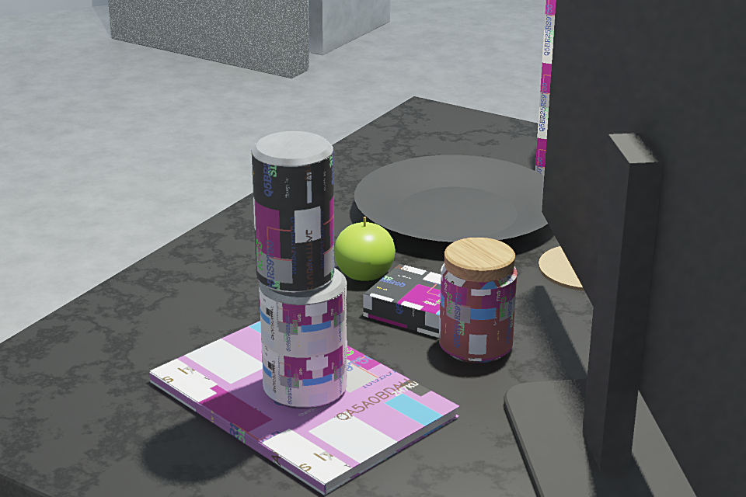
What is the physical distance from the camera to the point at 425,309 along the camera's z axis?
4.274 feet

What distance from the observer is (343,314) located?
1.158m

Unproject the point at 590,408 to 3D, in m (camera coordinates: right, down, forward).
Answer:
(0.179, 0.132, 1.122)

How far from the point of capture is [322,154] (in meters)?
1.088

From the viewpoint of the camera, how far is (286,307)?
112.9 centimetres

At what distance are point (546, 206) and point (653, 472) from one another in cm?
33.5

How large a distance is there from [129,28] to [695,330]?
3513 millimetres

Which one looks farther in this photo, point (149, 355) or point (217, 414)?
point (149, 355)

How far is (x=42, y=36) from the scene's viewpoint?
4.308 meters

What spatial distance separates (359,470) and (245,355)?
0.196m

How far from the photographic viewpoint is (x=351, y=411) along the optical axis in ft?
3.849

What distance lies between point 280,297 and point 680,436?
34.6cm

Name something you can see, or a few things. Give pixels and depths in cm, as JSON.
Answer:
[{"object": "jar", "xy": [477, 300], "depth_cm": 122.9}, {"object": "book", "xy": [308, 436], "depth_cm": 114.1}]

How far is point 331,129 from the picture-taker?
11.899 ft

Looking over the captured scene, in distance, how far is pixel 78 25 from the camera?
441.6 cm

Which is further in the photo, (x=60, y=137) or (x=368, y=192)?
(x=60, y=137)

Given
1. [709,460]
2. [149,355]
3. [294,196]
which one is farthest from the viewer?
[149,355]

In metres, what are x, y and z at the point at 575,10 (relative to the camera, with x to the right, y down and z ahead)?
(0.178, -0.210, 1.202)
